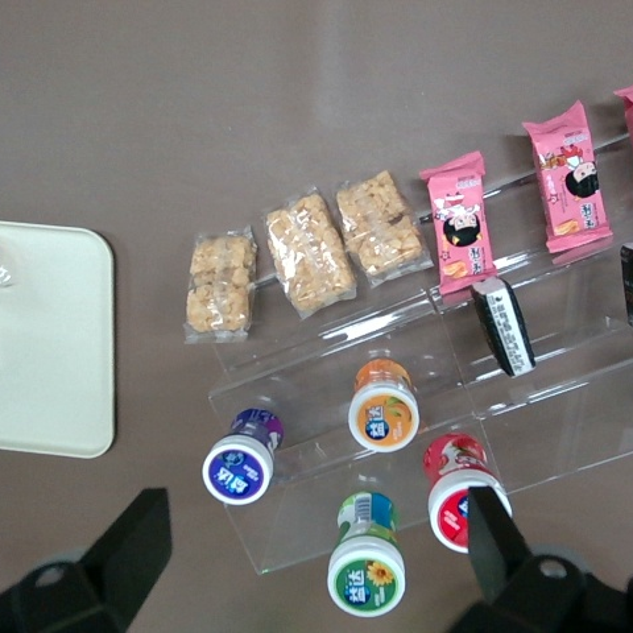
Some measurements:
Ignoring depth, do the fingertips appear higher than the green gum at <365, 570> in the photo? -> yes
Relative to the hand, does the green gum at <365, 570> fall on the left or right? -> right
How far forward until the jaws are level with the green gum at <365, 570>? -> 7.1 inches
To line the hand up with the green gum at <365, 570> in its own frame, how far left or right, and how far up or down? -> right by 0.6 inches, down by 5.8 inches
